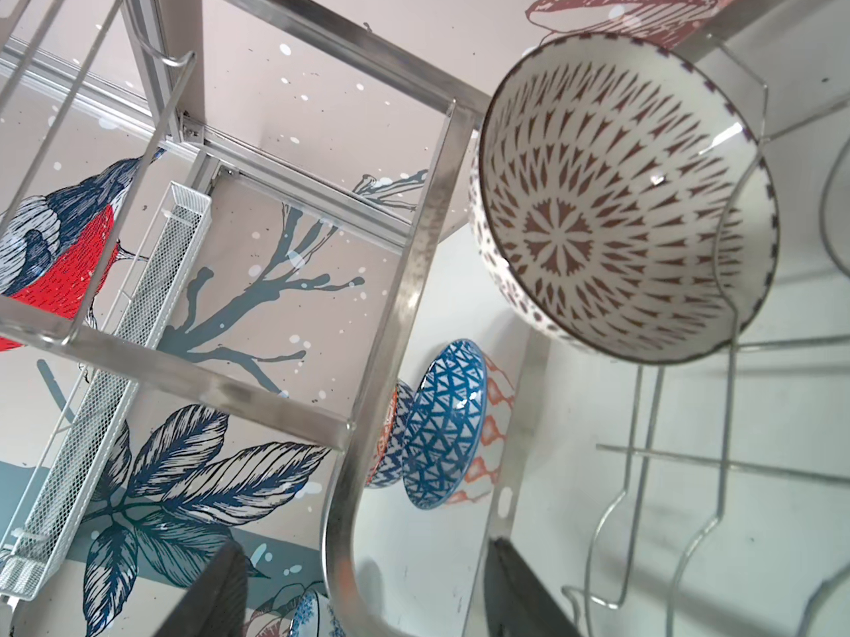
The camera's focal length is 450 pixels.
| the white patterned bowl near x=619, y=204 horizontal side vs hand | right |
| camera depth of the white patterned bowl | 19 cm |
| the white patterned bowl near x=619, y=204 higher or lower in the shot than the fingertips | higher |
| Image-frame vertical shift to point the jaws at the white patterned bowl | up |
